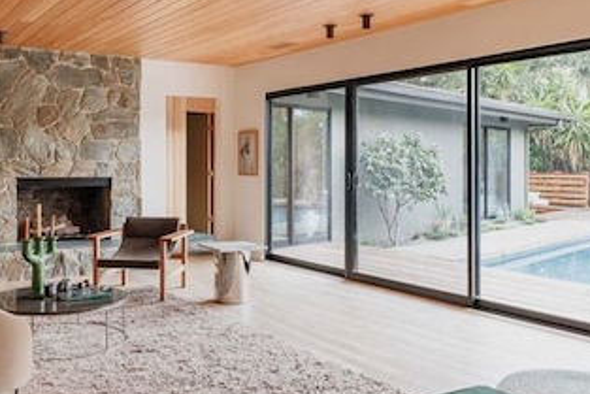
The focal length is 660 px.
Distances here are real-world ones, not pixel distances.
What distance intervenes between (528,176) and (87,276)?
416cm

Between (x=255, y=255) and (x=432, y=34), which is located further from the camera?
(x=255, y=255)

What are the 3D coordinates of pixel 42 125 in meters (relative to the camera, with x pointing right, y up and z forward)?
(-2.68, 0.76, 6.74)

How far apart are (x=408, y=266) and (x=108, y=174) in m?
3.38

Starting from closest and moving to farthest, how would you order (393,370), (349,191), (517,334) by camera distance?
(393,370), (517,334), (349,191)

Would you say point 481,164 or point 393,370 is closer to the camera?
point 393,370

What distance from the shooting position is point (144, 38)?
244 inches

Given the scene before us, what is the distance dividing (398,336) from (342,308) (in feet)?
2.84

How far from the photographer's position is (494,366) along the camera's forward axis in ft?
12.6

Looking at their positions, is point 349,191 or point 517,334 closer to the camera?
point 517,334

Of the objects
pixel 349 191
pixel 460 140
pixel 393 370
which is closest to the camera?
pixel 393 370

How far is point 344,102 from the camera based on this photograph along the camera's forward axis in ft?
21.7

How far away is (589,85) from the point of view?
4.63 metres

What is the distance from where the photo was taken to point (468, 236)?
5.40 metres

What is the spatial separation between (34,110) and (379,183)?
3.63m

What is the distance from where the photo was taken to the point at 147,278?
6.37 m

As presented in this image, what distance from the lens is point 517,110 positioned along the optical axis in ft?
16.8

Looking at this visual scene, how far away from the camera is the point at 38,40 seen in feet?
20.4

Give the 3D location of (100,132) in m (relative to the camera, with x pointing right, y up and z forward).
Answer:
(-2.15, 0.71, 7.09)

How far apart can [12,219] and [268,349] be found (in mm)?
3824

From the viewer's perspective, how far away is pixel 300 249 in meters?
7.39

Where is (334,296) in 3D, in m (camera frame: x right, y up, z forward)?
(0.32, -0.84, 5.69)

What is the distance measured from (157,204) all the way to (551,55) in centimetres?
453
